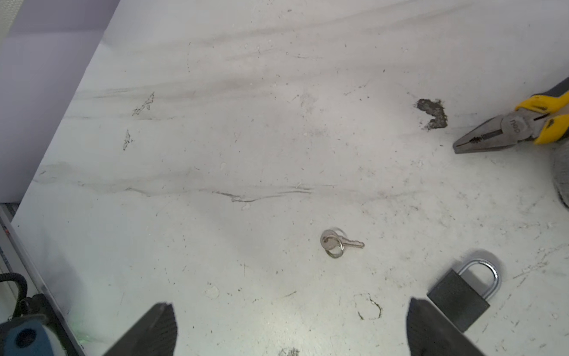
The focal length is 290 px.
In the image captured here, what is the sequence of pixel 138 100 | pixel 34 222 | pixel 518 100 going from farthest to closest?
pixel 34 222 > pixel 138 100 > pixel 518 100

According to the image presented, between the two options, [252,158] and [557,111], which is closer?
[557,111]

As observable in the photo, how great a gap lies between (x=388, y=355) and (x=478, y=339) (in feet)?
0.225

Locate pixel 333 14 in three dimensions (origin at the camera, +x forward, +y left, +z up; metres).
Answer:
(0.305, -0.054, 0.168)

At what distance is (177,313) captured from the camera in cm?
34.3

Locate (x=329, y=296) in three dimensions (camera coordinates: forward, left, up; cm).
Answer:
(27.5, -4.1, -10.0)

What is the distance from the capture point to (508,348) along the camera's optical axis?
21.8 cm

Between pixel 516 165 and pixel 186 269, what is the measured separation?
0.334 m

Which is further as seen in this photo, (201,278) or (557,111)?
(201,278)

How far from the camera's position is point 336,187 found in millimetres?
283

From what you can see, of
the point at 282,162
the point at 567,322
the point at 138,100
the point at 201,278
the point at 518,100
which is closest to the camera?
the point at 567,322

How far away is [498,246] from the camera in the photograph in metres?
0.226

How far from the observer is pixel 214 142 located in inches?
13.87

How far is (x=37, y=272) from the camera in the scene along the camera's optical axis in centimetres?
46.2

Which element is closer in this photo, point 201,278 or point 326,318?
point 326,318

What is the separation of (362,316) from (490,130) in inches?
6.95

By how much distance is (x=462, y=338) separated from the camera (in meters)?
0.078

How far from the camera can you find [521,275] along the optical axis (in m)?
0.219

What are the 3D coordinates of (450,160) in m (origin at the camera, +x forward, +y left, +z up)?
(0.244, -0.141, 0.015)

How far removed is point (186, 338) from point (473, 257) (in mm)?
293

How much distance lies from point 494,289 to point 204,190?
287 millimetres

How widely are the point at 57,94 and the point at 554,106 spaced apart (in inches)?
26.89

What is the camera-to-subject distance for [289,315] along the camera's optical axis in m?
0.289
